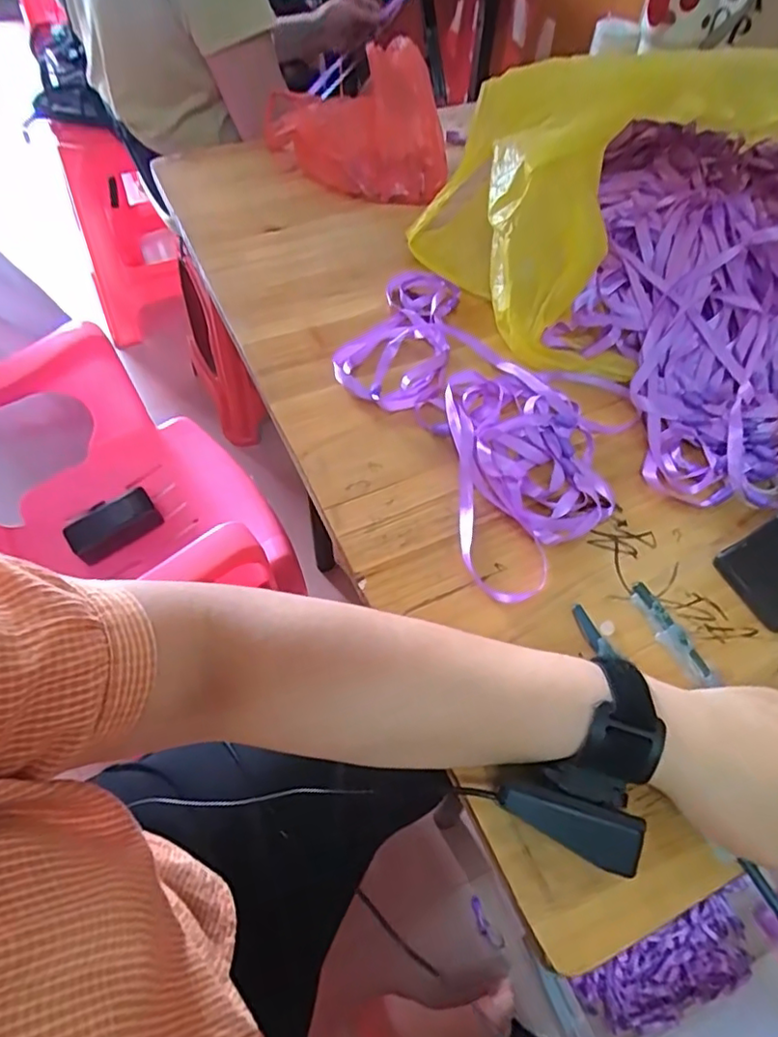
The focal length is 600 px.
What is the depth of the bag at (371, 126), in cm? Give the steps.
Endpoints: (264, 128), (442, 128)
Actual size ≈ 19.1 cm
Apparent size = 442 − 264 = 178 px
Distance = focal length × actual size ÷ apparent size = 600 × 19.1 ÷ 178 = 64.4 cm
